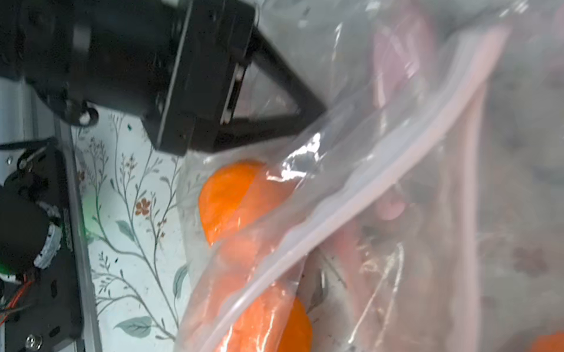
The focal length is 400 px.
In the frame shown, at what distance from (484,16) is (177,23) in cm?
22.0

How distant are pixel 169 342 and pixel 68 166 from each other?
0.702 ft

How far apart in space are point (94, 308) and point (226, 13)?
0.24 m

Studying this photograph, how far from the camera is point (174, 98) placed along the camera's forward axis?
0.17m

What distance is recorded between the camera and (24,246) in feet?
1.00

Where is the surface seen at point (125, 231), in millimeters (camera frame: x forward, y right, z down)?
(320, -130, 44)

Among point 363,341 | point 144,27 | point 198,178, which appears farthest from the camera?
point 198,178

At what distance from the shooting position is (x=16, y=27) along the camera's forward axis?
6.40 inches

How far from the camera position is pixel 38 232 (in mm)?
315

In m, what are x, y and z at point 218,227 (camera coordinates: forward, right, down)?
(0.225, -0.037, 0.028)

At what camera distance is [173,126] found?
17.9 cm

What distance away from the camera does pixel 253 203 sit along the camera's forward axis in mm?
217

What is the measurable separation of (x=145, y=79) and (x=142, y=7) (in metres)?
0.03

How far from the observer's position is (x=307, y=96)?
0.23 meters

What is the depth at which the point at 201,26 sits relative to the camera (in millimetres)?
170

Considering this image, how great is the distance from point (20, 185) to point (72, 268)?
4.63 inches

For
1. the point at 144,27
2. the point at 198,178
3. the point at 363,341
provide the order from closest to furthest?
the point at 144,27, the point at 363,341, the point at 198,178

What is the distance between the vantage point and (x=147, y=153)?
1.158 ft

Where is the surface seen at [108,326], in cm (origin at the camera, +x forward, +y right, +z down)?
(28.3, -13.1, 10.6)

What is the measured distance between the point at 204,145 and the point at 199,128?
0.01 metres

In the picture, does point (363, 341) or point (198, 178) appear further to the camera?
point (198, 178)
